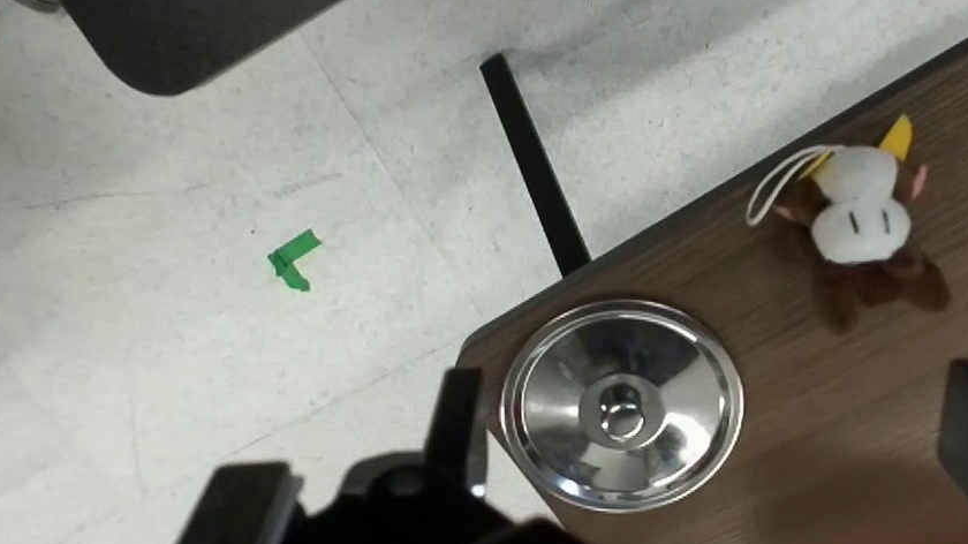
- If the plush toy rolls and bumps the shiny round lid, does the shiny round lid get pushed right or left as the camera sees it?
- left
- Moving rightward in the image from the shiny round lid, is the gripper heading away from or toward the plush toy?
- toward
